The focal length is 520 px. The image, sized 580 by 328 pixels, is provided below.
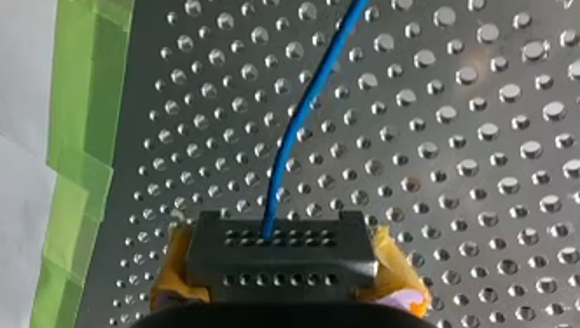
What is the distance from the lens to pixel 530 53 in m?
0.229

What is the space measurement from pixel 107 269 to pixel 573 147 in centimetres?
30.5

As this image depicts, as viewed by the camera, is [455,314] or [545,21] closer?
[545,21]

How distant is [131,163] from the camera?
33.1 centimetres

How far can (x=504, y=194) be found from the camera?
25.5cm

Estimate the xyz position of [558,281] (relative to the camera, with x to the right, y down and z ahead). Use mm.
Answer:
(131, 58, 262)

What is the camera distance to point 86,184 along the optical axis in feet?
1.155

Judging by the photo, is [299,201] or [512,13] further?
[299,201]

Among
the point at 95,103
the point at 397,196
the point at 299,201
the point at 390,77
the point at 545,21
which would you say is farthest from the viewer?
the point at 95,103

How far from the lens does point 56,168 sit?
357mm

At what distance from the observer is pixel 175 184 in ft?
1.065

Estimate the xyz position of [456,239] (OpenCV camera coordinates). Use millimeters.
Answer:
(85, 39, 272)

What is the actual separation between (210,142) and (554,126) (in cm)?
17.7

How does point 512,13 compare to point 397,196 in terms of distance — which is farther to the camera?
point 397,196

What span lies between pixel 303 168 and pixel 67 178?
17.4cm

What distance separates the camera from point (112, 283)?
38.0cm

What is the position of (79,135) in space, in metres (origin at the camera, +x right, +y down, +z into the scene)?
(-0.137, -0.019, 0.338)

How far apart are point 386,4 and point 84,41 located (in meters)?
0.178

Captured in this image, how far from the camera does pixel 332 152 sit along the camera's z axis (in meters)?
0.280

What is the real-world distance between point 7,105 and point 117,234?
11.5 cm

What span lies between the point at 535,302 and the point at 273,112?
0.542 feet

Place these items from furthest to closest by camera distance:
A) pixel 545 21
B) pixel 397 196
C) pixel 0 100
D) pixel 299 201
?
pixel 0 100 → pixel 299 201 → pixel 397 196 → pixel 545 21

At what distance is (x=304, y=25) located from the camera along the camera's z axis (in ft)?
0.847
